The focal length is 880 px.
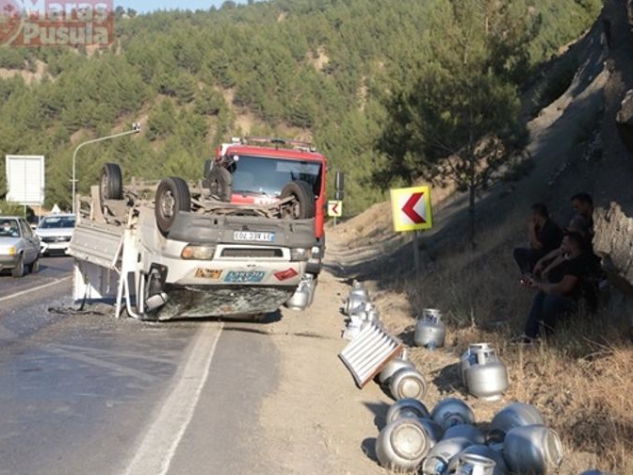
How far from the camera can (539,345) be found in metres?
10.0

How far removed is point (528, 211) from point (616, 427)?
14434mm

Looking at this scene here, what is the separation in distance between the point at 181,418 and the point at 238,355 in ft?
12.3

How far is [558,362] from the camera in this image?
356 inches

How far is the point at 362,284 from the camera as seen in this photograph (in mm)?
22725

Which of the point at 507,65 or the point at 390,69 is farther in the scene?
the point at 390,69

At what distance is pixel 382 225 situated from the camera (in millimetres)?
49660

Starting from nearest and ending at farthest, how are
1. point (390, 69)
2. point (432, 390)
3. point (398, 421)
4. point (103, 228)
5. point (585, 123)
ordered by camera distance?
point (398, 421), point (432, 390), point (103, 228), point (585, 123), point (390, 69)

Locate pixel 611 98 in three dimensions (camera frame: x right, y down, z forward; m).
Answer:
(3.54, -1.67, 10.50)

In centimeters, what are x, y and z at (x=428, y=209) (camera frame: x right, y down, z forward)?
(224, -56, 1763)

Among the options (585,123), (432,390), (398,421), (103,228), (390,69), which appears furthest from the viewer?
(390,69)

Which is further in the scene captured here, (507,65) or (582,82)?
(582,82)

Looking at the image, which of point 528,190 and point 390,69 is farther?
point 390,69

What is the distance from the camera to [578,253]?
10.2 meters

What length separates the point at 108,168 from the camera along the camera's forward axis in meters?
15.3

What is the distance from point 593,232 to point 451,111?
12788mm

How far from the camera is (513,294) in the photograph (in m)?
13.4

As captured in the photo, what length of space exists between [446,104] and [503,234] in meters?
4.10

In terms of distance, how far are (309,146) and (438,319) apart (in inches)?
329

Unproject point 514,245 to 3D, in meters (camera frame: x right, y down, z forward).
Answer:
(4.06, 0.16, 18.00)

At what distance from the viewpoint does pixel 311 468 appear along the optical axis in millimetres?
6563

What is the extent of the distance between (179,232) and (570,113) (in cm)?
2085

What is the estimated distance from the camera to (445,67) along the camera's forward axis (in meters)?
22.0
